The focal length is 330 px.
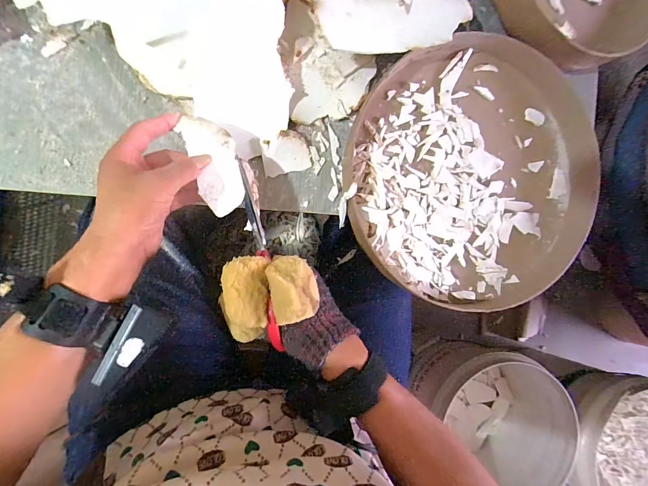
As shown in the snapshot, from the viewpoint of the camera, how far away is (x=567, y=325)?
1.033 meters

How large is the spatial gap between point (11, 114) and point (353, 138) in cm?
34.4

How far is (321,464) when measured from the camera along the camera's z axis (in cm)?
22.5

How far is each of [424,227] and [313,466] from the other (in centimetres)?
26.9

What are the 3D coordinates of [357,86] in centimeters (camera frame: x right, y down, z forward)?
(3.8, -17.5, 37.2)

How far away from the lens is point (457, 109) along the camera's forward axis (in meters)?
0.395

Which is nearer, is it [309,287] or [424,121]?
[309,287]

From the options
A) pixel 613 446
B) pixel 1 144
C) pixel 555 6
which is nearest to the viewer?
pixel 1 144

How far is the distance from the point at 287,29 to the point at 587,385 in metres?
0.838

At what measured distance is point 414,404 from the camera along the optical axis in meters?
0.287

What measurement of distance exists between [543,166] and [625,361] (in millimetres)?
766

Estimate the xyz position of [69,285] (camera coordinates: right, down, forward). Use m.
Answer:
(-0.179, 0.030, 0.235)

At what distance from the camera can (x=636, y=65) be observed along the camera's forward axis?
812 mm

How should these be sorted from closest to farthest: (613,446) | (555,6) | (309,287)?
(309,287)
(555,6)
(613,446)

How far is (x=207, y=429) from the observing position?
0.274 metres

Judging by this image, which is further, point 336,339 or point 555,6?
point 555,6

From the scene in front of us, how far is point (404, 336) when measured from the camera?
0.434 m

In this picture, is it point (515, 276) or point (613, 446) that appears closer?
point (515, 276)

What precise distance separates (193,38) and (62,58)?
13.8 centimetres

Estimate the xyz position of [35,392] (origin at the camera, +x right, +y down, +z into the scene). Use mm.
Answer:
(-197, 102, 228)

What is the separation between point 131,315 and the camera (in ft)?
0.838

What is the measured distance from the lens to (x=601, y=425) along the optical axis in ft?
2.128

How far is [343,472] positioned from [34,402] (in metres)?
0.215
